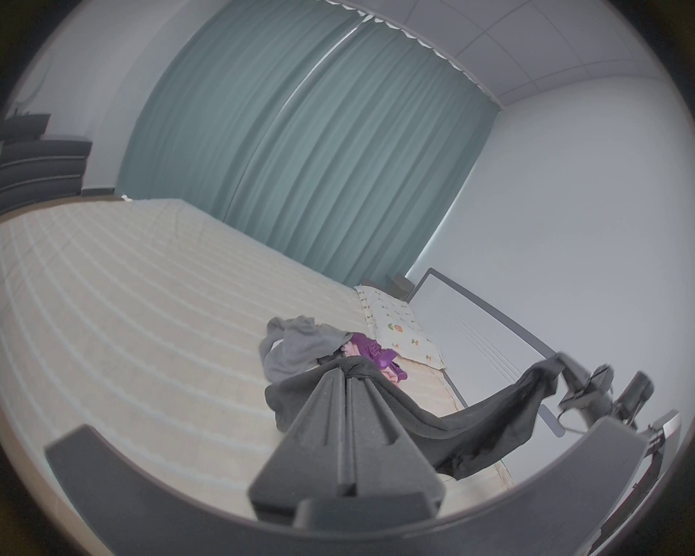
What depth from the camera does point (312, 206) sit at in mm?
1480

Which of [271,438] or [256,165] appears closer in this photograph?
[271,438]

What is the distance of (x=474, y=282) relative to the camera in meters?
1.009

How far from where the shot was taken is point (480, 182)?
1.298m

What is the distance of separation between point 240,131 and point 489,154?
2222 millimetres

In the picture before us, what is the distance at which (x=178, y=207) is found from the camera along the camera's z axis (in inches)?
36.65

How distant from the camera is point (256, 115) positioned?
1.154 meters

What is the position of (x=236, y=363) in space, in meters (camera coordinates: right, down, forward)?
(-0.264, 0.206, 0.390)

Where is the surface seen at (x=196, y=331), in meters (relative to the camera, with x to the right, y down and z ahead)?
(-0.380, 0.136, 0.388)

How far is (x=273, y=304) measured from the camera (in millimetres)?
699

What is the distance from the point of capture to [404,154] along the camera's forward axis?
4.588ft

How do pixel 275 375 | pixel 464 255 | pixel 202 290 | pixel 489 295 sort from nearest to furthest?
pixel 275 375 → pixel 202 290 → pixel 489 295 → pixel 464 255

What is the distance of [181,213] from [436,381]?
1.718 meters

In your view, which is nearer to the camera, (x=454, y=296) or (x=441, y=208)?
(x=454, y=296)

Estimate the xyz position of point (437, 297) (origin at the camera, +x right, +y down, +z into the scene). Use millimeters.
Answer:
(634, 134, 1225)

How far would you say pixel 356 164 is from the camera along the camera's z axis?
1393 millimetres

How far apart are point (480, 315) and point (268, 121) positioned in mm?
2031

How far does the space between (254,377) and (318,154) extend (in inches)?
61.15

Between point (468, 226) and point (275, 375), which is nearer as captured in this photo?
point (275, 375)

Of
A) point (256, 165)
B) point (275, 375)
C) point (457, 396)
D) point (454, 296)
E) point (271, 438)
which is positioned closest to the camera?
point (271, 438)

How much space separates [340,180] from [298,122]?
24.17 inches

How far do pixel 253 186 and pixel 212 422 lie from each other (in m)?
1.607

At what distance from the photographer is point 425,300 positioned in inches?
51.85
